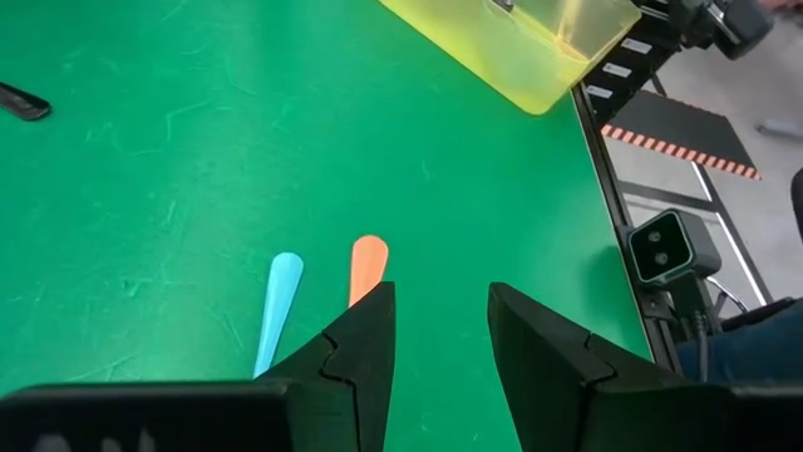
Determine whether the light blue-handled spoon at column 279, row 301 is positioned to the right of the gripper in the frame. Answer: No
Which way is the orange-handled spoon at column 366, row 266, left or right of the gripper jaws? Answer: Left
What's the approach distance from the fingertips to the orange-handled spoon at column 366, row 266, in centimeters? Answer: 12.7 cm
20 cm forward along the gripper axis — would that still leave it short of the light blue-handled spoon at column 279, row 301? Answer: No
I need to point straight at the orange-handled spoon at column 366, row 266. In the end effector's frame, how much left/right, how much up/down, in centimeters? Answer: 3.4 cm to the left / 5.0 cm down
